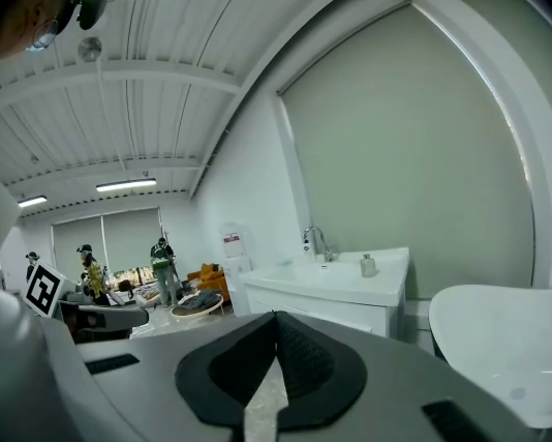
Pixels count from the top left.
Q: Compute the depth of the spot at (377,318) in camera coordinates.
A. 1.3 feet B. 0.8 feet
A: A.
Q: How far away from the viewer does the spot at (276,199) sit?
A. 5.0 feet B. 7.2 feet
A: A.
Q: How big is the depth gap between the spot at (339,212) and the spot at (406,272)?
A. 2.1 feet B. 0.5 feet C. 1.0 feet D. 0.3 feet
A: A.
